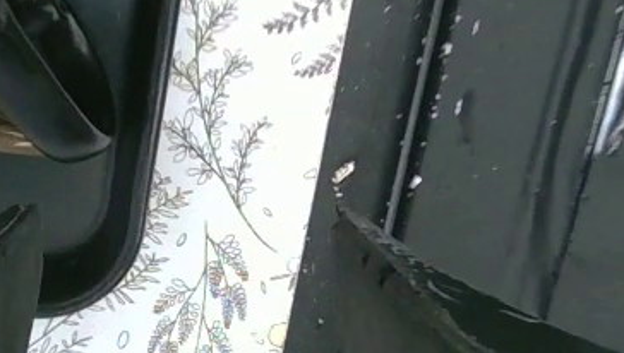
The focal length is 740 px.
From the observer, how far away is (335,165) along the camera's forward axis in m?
0.276

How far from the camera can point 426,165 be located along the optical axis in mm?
280

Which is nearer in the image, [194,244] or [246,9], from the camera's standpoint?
[246,9]

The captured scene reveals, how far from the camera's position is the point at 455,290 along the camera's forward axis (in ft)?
0.345

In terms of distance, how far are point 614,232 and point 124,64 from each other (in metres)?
0.190

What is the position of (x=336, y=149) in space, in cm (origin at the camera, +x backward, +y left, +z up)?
(-27.4, -0.8, 1.0)

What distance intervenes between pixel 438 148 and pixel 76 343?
0.156 meters

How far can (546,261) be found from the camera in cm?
29.4

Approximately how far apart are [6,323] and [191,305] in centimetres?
17.2

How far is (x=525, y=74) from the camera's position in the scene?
274mm

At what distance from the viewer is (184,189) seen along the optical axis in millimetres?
270

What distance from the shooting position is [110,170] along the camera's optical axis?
10.30 inches

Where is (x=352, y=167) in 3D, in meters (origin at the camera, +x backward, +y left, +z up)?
(-0.277, -0.013, 0.004)

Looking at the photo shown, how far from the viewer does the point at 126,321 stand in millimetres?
281

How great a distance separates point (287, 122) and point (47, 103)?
106mm

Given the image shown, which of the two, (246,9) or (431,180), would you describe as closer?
(246,9)

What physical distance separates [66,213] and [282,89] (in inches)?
3.61

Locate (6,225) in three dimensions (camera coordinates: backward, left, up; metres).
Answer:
(-0.119, 0.052, -0.008)

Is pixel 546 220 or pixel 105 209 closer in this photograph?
pixel 105 209

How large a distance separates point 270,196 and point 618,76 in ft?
0.423

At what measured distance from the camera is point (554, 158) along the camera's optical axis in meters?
0.284
